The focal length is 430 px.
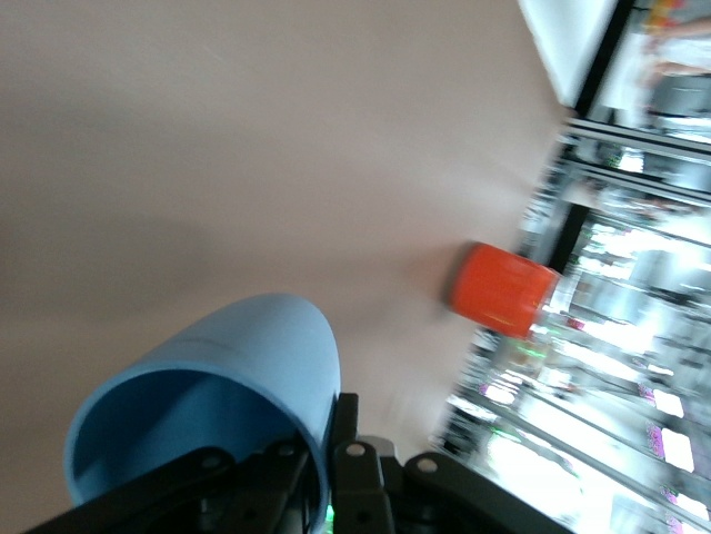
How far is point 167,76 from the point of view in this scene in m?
0.298

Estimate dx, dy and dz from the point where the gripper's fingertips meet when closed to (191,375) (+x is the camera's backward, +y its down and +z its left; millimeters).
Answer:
(-15, -19, 59)

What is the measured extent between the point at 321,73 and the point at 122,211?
0.734 ft

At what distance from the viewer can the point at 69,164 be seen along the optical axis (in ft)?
0.886

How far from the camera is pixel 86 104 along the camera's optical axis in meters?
0.265

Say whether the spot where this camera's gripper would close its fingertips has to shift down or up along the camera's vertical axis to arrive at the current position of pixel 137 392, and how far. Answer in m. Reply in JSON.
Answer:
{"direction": "up", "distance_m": 0.021}

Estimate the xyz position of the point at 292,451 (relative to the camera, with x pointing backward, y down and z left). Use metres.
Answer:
(-0.118, 0.049, 0.018)

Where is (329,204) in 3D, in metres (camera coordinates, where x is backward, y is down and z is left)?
(-0.495, -0.078, 0.034)

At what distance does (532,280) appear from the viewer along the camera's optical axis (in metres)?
0.833

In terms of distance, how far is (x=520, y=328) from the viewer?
844 mm

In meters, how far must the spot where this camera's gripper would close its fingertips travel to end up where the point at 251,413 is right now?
0.053

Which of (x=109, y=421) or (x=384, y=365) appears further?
(x=384, y=365)

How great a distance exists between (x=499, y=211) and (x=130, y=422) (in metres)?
0.978

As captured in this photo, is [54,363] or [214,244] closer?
[54,363]

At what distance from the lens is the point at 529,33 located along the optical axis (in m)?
0.778

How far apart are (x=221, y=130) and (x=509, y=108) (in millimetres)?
659

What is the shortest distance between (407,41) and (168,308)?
0.392m

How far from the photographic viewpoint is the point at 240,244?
410 mm

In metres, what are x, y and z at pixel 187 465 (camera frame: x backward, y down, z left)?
(-0.109, 0.050, 0.044)

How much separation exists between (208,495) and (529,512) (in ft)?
0.249

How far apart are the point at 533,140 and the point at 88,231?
1.003 metres

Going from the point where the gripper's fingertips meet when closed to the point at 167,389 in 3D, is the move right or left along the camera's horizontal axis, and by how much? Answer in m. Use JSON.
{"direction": "left", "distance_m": 0.063}

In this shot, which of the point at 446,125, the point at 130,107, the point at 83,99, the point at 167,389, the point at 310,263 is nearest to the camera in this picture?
the point at 167,389

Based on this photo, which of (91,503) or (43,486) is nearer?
(91,503)

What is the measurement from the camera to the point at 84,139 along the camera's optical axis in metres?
0.272

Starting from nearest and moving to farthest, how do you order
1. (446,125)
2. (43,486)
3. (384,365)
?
(43,486) < (446,125) < (384,365)

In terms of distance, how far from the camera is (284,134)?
40.3 cm
